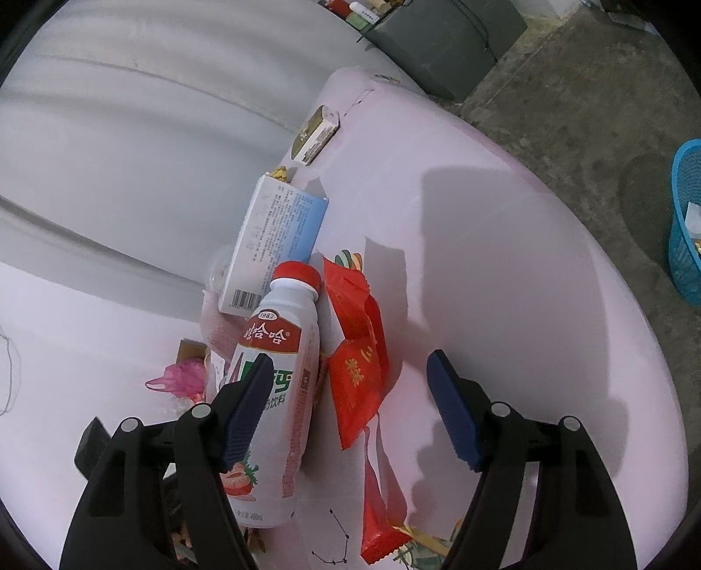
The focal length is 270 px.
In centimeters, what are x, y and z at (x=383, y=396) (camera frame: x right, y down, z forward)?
(2.0, 6.0, 14.6)

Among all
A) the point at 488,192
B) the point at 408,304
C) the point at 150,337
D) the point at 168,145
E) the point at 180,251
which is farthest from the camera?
the point at 150,337

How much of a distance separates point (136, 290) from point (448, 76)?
161.4 cm

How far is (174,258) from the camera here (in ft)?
3.303

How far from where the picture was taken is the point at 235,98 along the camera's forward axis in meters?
0.641

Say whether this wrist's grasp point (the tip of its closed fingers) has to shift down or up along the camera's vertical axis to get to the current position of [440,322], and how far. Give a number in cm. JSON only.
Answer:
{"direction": "up", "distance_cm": 2.1}

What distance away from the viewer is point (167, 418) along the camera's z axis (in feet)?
4.725

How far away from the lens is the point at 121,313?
0.995 metres

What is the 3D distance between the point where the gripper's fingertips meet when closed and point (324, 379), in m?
0.071

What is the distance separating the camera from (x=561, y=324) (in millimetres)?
82

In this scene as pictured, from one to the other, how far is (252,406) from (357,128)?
27.5cm

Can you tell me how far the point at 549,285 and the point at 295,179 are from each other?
0.344 m

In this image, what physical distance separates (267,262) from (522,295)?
202 millimetres

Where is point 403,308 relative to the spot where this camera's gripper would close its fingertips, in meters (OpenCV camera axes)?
(0.030, -0.027, 0.022)

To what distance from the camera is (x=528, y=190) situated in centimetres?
10.9

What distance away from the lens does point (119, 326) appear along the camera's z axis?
102.4 centimetres

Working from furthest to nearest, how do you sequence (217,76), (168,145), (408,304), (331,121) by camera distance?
(168,145) → (217,76) → (331,121) → (408,304)

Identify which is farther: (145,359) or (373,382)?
(145,359)

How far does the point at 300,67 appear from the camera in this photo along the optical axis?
627mm

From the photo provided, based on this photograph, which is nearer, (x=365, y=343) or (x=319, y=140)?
(x=365, y=343)

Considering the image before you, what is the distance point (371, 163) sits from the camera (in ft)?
0.704

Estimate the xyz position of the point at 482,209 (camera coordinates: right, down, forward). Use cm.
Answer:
(7.0, -4.2, 12.4)

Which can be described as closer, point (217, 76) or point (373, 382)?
point (373, 382)

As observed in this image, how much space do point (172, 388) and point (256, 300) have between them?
56.47 inches

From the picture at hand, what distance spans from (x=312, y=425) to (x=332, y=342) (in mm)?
69

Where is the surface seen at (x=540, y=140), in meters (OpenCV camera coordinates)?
(0.505, -0.394, 0.493)

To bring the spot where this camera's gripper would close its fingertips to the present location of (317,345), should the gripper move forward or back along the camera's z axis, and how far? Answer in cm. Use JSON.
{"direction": "forward", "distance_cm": 6.2}
